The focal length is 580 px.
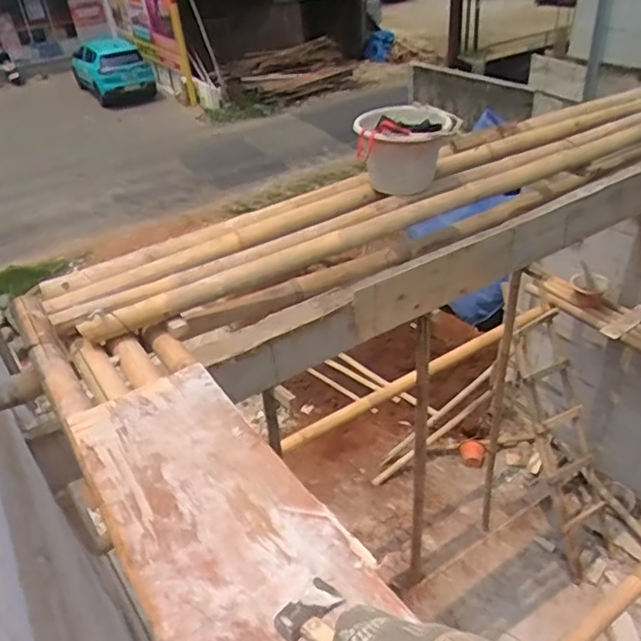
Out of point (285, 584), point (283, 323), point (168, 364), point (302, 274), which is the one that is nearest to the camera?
point (285, 584)

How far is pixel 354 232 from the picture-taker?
1.718 m

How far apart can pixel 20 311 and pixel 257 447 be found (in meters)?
0.849

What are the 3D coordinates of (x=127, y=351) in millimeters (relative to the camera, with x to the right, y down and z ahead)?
(-448, 72, 1351)

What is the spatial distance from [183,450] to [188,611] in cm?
33.0

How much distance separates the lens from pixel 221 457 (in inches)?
42.94

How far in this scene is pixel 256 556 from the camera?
0.910m

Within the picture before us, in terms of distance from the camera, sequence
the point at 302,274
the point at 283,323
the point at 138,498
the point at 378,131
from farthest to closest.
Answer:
the point at 283,323
the point at 302,274
the point at 378,131
the point at 138,498

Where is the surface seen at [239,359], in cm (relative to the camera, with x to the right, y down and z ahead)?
(-32.7, 15.7, 236.2)

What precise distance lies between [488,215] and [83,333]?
1.372 m

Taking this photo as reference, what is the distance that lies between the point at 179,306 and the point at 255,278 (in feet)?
0.927

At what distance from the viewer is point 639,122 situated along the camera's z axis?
191.3cm

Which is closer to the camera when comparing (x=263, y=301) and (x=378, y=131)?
(x=378, y=131)

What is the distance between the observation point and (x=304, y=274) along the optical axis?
1.834m

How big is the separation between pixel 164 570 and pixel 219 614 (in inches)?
4.61

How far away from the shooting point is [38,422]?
202.4cm

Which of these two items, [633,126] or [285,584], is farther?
[633,126]

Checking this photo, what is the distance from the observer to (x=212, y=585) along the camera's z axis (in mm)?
875

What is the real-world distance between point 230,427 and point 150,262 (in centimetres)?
58.7

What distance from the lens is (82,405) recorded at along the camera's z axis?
1.241 m

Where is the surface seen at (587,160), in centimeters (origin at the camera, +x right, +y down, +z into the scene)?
(88.9, -53.3, 193.7)

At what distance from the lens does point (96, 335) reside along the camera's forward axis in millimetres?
1352
